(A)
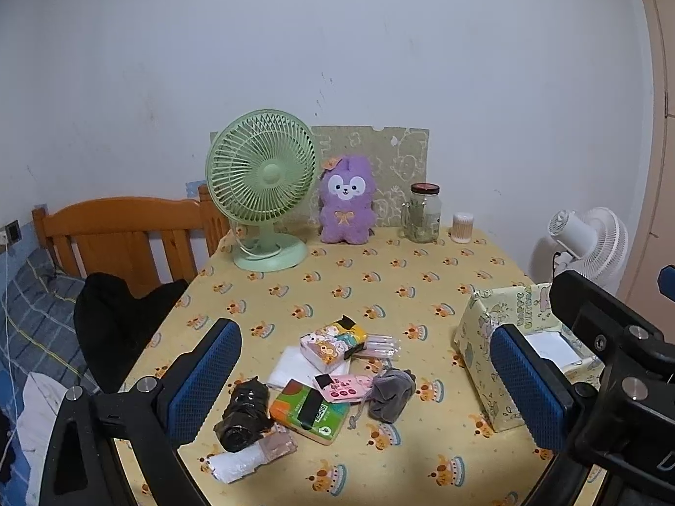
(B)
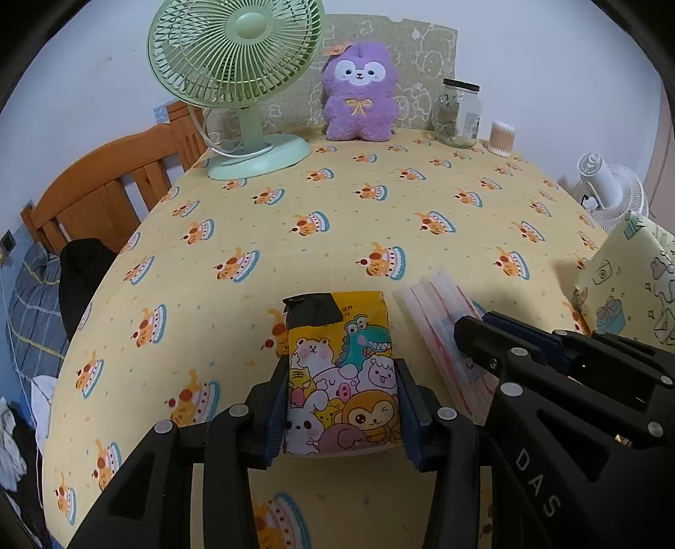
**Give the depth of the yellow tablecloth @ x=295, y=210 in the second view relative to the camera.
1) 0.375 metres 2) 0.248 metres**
2)

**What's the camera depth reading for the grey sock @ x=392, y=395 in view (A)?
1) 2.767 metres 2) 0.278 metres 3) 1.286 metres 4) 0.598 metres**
2)

